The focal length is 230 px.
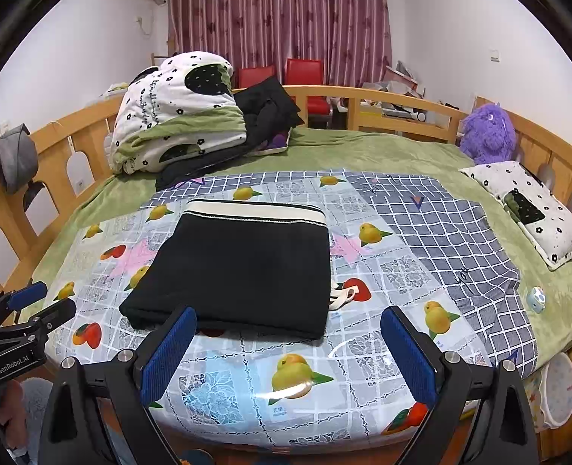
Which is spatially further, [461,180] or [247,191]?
[461,180]

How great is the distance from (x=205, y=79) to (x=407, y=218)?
2.640 feet

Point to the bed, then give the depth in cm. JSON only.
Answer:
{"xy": [379, 152], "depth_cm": 91.8}

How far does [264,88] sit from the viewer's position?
880 millimetres

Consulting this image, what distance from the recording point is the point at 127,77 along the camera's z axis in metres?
1.413

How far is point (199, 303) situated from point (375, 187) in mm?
579

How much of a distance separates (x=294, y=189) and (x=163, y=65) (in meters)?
0.903

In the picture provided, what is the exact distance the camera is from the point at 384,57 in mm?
1845

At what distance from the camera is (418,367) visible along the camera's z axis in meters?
0.067

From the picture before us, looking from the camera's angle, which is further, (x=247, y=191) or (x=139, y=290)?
(x=247, y=191)

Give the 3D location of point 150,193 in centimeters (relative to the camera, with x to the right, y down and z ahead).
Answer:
(-46.6, -13.7, 69.9)

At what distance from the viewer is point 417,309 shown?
32.4 centimetres

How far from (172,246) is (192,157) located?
470 millimetres

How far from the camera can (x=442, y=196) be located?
625 mm

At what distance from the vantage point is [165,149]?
2.371ft

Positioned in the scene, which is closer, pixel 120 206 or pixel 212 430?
pixel 212 430

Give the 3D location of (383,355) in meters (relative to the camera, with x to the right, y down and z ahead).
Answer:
(0.137, 0.173, 0.274)

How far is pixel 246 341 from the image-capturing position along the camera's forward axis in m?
0.304
